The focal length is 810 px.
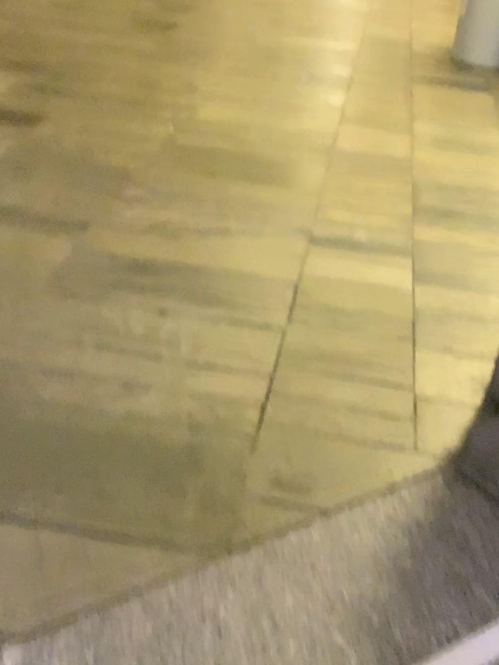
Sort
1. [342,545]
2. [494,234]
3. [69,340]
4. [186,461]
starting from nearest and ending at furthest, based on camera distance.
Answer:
1. [342,545]
2. [186,461]
3. [69,340]
4. [494,234]

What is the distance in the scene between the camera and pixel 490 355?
1876 mm

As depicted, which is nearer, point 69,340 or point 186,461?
point 186,461

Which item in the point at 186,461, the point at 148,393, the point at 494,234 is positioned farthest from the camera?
the point at 494,234

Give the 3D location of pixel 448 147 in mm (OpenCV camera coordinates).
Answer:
(815, -760, 3304)

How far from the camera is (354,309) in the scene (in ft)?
6.64

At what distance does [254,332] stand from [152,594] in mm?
792

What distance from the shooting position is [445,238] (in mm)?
2473

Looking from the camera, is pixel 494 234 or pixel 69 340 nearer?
pixel 69 340

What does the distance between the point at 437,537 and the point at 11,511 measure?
0.70 m

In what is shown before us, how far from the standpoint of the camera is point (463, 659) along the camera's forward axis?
1141mm

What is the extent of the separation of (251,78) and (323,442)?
2.83 m

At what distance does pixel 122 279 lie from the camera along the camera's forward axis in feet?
6.69

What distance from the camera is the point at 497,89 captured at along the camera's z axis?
14.1ft

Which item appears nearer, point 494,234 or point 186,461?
point 186,461

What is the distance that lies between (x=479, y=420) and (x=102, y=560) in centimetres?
78

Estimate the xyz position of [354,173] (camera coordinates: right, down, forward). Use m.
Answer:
(0.38, -0.57, 2.92)

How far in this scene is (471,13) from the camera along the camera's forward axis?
471 centimetres

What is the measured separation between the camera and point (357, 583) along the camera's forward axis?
126 cm

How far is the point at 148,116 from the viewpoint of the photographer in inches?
129

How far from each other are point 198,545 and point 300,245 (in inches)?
47.5

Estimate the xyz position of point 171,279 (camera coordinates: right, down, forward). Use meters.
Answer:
(-0.20, -0.13, 2.07)

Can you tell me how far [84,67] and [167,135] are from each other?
1.08 metres
